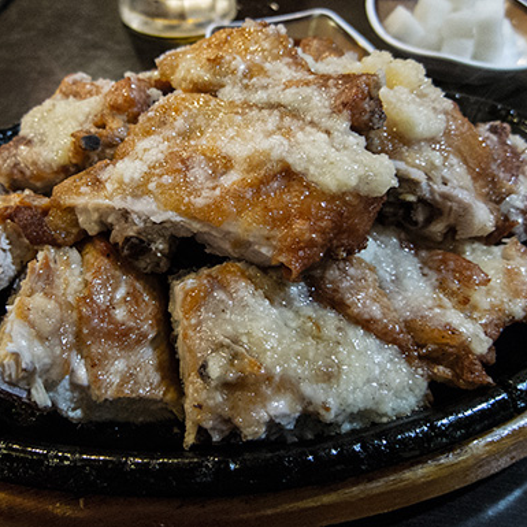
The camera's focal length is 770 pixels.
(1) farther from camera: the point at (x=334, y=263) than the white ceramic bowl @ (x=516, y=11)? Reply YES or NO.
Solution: NO
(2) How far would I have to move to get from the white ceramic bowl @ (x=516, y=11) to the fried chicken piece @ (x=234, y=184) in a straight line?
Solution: 31.3 centimeters
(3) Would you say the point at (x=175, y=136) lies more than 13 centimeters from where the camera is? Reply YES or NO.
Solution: YES
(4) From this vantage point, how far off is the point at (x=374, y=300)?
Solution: 25.2 centimeters
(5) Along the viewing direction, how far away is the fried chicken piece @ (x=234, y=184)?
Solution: 24.6 centimeters
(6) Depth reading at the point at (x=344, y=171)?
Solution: 24.3 centimeters
